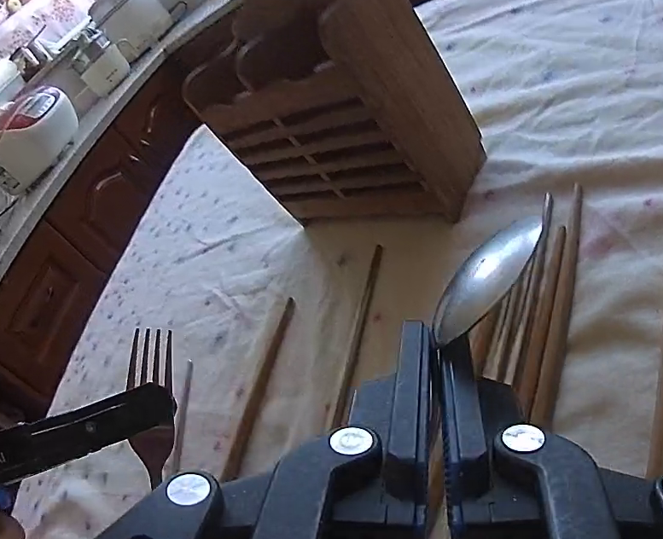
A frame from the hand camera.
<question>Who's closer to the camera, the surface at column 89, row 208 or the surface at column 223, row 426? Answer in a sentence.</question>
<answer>That would be the surface at column 223, row 426.</answer>
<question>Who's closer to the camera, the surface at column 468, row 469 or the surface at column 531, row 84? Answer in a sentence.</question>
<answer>That would be the surface at column 468, row 469.</answer>
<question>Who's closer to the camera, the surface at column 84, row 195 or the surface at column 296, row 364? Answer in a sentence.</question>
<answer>That would be the surface at column 296, row 364.</answer>
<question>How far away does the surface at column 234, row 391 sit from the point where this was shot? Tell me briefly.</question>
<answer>323 millimeters or so.</answer>
